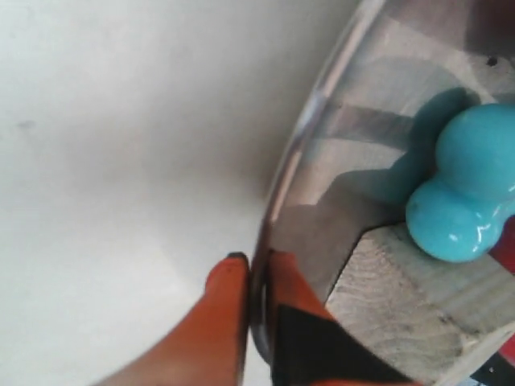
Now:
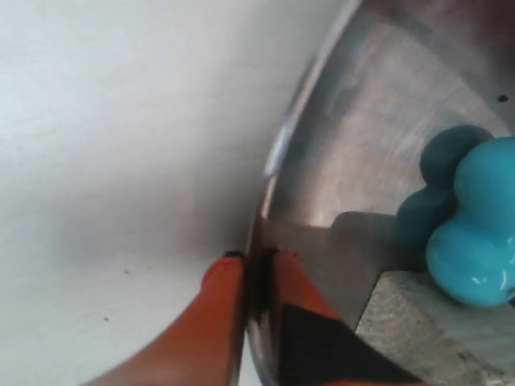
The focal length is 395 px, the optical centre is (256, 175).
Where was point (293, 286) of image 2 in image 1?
on the gripper
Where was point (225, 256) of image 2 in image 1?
on the gripper
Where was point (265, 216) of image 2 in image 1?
moved
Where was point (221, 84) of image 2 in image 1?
out of view
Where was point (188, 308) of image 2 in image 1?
on the gripper
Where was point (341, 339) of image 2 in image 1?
on the gripper
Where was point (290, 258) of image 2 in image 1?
on the gripper
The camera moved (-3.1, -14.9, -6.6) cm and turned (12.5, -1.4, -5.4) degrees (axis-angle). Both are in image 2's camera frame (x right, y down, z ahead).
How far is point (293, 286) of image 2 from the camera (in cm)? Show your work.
In image 1: it moves with the camera, so can't triangulate
Depth ≈ 9.3 cm
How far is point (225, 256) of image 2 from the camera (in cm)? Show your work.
In image 1: it moves with the camera, so can't triangulate
Depth ≈ 11.1 cm
